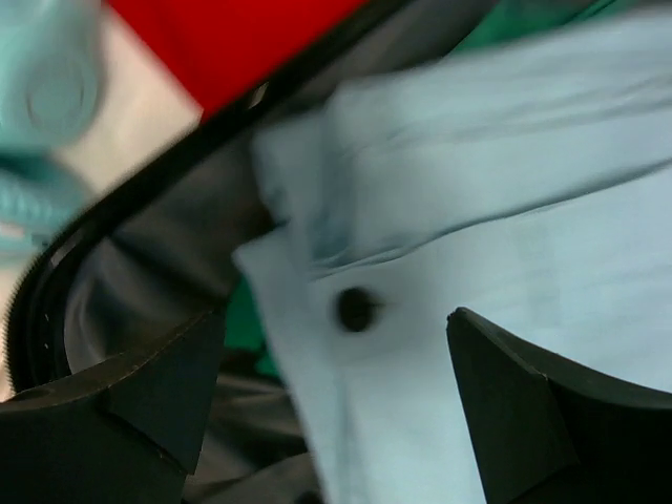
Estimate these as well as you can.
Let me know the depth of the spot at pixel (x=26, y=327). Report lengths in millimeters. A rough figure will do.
148
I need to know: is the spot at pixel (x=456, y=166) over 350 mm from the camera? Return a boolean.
false
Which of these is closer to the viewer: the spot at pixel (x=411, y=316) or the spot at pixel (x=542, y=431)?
spot at pixel (x=542, y=431)
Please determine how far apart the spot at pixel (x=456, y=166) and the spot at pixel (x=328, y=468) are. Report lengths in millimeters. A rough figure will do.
158
